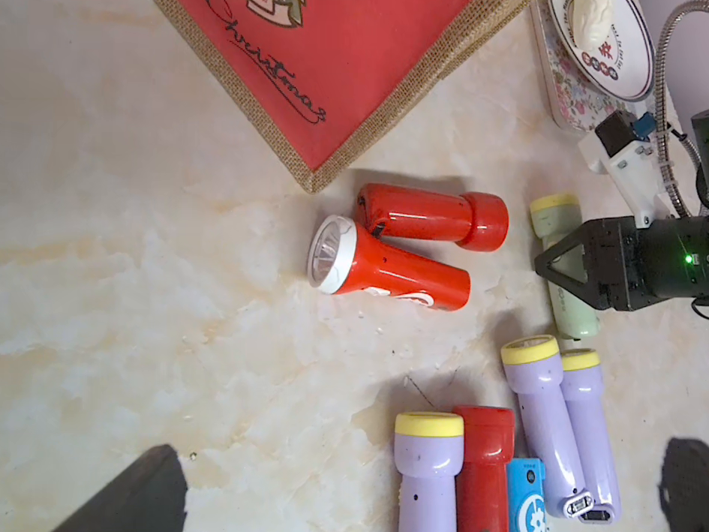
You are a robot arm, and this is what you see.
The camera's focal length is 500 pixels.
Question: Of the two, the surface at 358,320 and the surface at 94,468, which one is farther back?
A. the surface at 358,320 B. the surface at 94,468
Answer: A. the surface at 358,320

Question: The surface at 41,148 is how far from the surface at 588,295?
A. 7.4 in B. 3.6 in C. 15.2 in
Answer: C. 15.2 in

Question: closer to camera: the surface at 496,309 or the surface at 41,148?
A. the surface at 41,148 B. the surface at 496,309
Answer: A. the surface at 41,148

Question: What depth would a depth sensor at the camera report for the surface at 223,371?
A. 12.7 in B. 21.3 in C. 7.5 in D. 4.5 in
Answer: A. 12.7 in

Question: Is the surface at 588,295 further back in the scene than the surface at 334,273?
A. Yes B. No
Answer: A. Yes

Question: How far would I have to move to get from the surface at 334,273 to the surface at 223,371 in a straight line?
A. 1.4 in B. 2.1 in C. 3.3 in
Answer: C. 3.3 in

